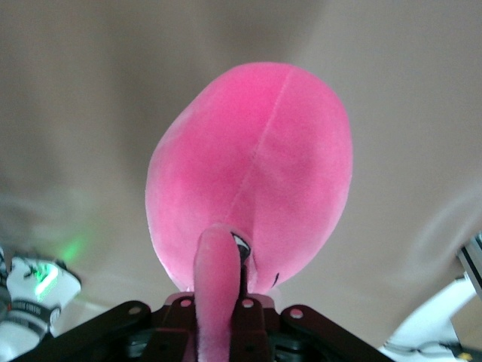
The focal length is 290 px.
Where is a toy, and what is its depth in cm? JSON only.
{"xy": [250, 173], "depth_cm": 15.6}
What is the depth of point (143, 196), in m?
0.628
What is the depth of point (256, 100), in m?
0.171
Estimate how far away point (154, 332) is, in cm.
9.5
